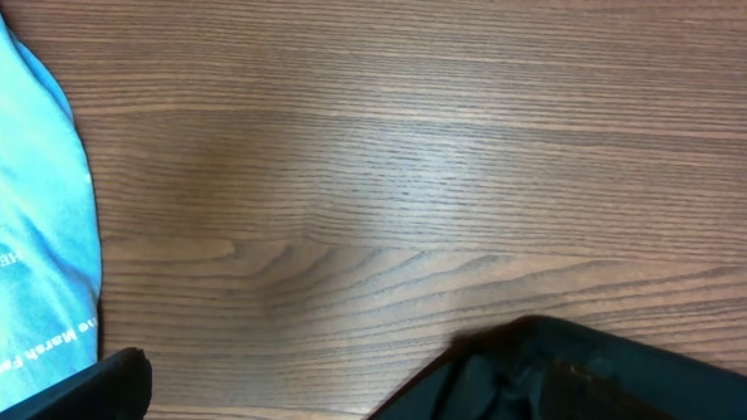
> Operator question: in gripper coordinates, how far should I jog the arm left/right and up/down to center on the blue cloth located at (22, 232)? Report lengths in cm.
The gripper should go 21.2 centimeters to the left and 4.6 centimeters down.
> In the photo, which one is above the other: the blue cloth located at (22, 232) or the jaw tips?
In the photo, the blue cloth located at (22, 232) is above the jaw tips.
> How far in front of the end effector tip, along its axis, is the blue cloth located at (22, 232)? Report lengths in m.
That'd be 0.163 meters.
